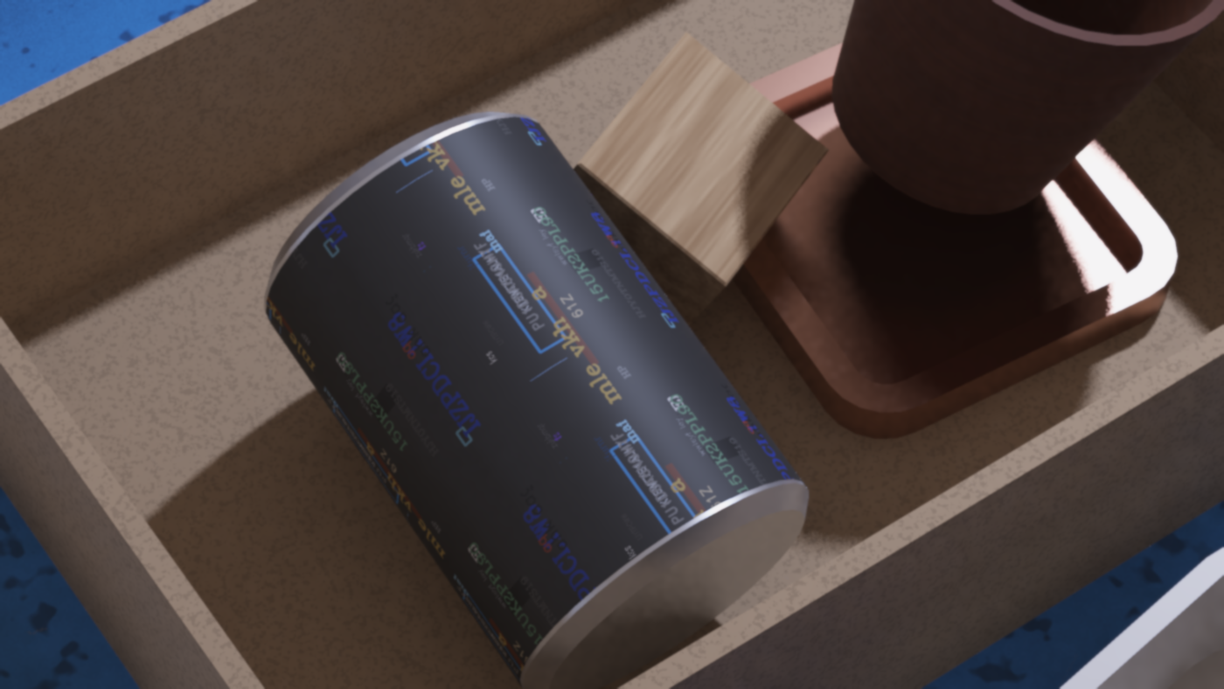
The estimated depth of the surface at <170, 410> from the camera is 81.1 cm.
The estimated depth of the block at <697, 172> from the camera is 79.9 cm.
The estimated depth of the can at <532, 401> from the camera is 72.2 cm.
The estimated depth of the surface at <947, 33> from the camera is 76.6 cm.
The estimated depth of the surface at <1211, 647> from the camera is 77.8 cm.
